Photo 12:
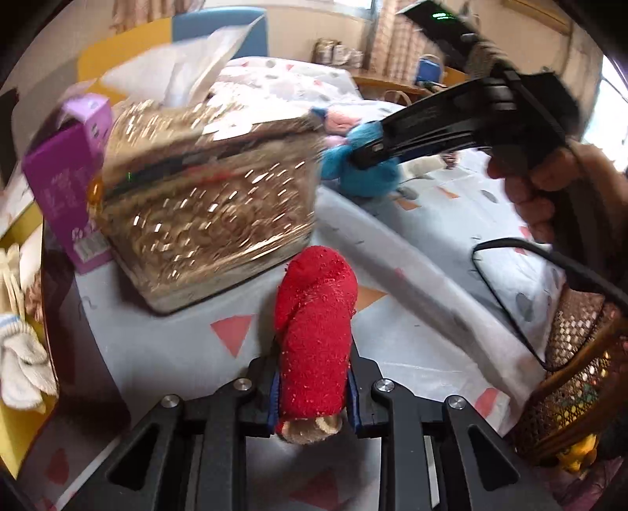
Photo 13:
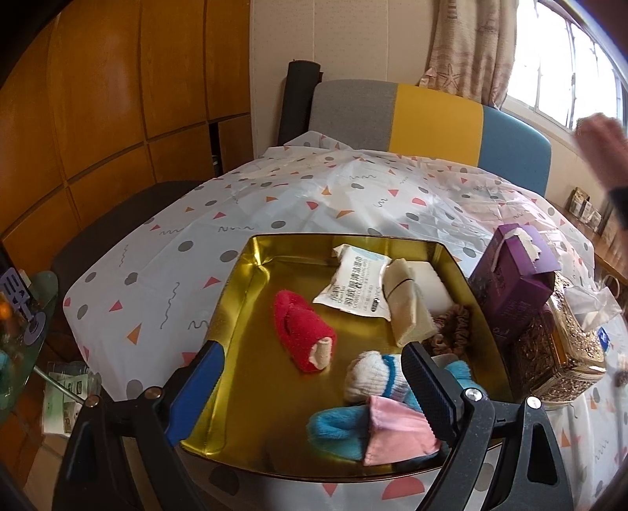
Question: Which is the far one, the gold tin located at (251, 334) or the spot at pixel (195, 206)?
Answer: The spot at pixel (195, 206) is farther.

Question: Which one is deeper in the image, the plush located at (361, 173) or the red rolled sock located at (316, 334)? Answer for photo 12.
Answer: The plush is deeper.

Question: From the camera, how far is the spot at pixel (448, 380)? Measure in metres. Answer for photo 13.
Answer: It's about 0.076 meters away.

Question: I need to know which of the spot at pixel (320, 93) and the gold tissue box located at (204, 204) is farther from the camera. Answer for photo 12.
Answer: Farther: the spot at pixel (320, 93)

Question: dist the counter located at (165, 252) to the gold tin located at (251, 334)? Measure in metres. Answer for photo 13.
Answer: Roughly 0.264 meters in a straight line.

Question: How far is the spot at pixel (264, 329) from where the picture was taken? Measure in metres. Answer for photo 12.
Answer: It's roughly 0.138 meters from the lens.

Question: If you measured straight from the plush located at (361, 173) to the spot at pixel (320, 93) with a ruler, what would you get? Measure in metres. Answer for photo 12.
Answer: 0.418 meters

